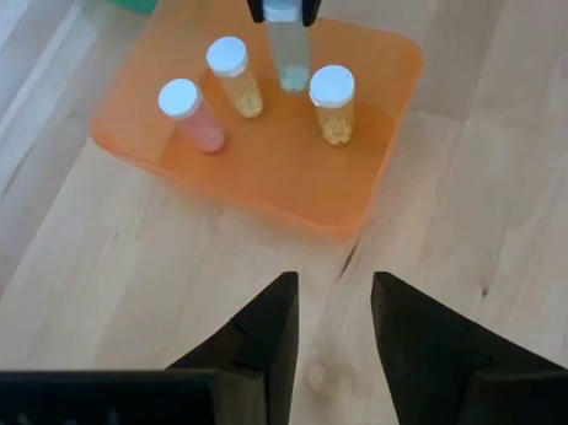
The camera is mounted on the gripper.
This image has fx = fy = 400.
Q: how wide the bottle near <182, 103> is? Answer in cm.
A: roughly 2.4cm
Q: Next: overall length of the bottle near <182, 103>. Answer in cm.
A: 5.9cm end to end.
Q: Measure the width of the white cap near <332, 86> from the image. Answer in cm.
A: 2.6cm or so.
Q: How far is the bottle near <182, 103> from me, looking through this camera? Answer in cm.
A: Somewhere near 25.0cm.
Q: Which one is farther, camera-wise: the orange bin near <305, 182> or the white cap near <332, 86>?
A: The orange bin is further.
